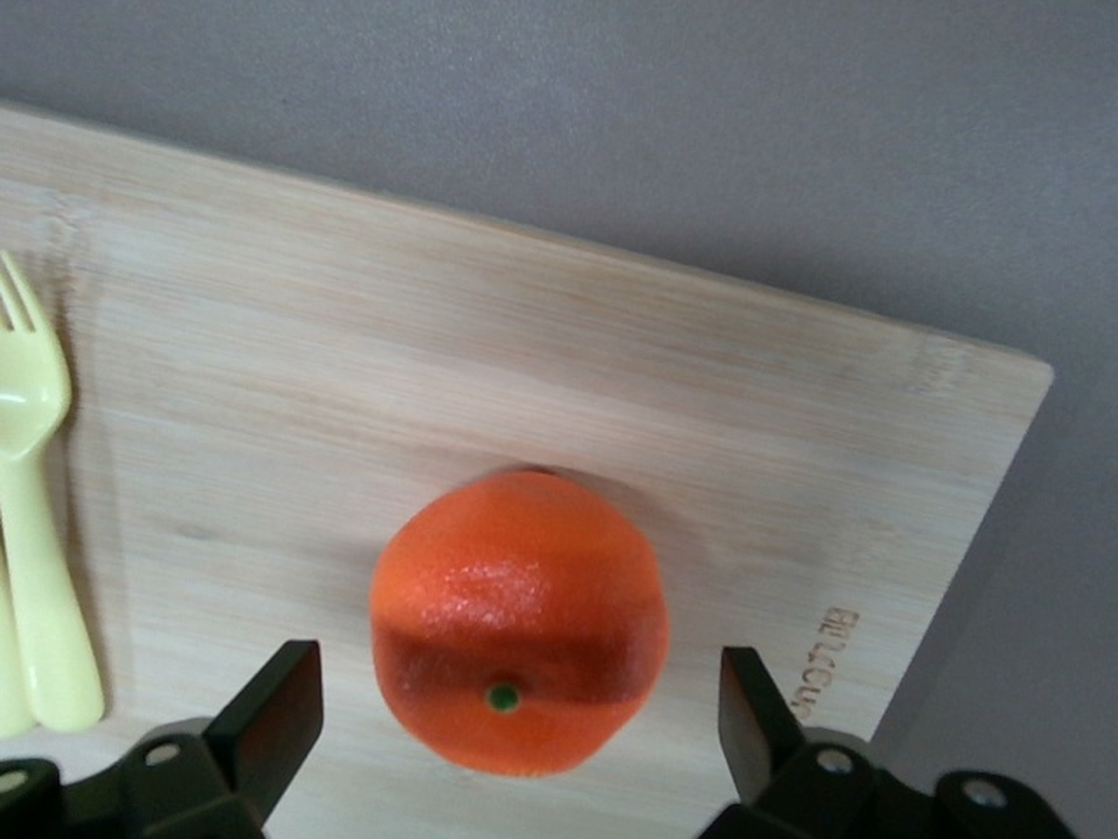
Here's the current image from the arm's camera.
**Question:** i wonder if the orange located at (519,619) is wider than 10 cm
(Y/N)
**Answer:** N

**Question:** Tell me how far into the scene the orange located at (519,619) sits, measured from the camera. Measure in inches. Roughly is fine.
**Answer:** It's about 6 in away.

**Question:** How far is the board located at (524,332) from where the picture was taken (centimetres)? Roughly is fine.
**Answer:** That's 18 cm.

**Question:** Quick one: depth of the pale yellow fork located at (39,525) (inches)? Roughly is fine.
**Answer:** The depth is 8 in.

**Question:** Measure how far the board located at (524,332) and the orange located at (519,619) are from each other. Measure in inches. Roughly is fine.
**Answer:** About 3 in apart.

